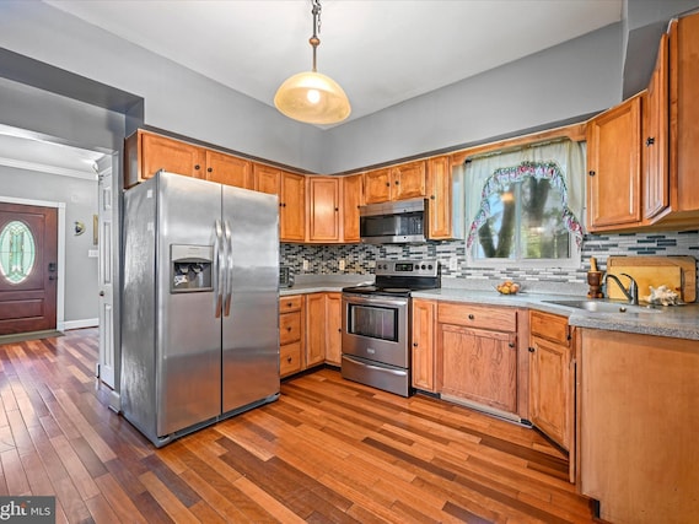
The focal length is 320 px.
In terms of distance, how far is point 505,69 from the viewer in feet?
8.63

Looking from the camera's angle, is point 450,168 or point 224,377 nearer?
point 224,377

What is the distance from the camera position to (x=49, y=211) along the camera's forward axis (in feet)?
18.7

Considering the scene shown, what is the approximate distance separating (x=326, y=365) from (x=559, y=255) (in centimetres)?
264

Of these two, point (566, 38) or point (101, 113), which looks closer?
point (566, 38)

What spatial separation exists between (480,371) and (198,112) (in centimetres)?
323

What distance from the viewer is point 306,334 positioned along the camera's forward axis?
345 centimetres

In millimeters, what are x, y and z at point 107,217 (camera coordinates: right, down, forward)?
(-2296, -420, 3197)

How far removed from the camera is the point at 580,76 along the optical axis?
227 cm

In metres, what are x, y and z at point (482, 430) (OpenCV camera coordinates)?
(0.95, 1.21, 2.28)

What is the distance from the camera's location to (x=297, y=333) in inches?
133

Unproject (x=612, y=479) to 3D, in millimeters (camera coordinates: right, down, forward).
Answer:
(1196, 988, 1418)

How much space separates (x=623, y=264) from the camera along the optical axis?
7.60ft

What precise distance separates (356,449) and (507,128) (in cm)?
269

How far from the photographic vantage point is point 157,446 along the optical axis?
7.11 ft

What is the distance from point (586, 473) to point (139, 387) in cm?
278

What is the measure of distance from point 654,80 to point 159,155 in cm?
327

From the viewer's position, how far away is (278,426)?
241cm

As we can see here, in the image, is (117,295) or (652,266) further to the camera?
(117,295)

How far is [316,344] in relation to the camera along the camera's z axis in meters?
3.54

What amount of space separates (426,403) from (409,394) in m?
0.18
